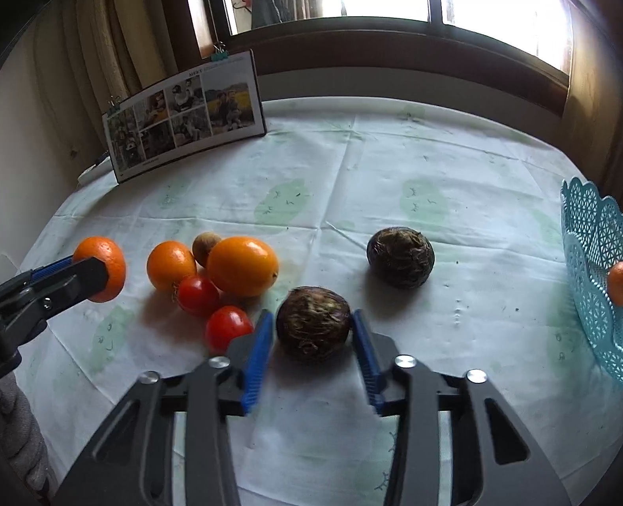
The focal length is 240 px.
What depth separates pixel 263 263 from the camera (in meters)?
0.133

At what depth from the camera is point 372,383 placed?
74 mm

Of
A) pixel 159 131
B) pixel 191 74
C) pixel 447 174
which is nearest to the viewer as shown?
pixel 447 174

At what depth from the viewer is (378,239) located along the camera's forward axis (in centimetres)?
14.1

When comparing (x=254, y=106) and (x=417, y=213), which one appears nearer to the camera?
(x=417, y=213)

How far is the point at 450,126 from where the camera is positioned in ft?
0.968

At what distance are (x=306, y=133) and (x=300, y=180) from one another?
0.122m

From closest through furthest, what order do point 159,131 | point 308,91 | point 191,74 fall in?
1. point 191,74
2. point 159,131
3. point 308,91

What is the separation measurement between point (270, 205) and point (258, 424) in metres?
0.169

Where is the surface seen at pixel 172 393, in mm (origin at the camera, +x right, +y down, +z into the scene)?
(-47, 48, 63)

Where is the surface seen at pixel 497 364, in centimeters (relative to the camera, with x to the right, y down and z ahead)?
(10.5, 6.2, 9.6)

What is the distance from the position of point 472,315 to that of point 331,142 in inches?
9.65

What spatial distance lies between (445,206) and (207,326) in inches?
7.80

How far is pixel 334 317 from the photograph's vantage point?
0.365 ft

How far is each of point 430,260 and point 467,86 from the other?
2.178 feet

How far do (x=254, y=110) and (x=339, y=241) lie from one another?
0.264 m

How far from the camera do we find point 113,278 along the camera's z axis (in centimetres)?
9.8

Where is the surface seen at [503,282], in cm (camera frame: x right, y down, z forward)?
(13.3, 1.9, 12.8)

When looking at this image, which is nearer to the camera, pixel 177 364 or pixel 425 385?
pixel 425 385

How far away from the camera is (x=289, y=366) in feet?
0.385

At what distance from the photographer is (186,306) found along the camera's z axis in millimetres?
130

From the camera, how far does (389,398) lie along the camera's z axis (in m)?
0.064

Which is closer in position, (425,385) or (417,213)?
(425,385)
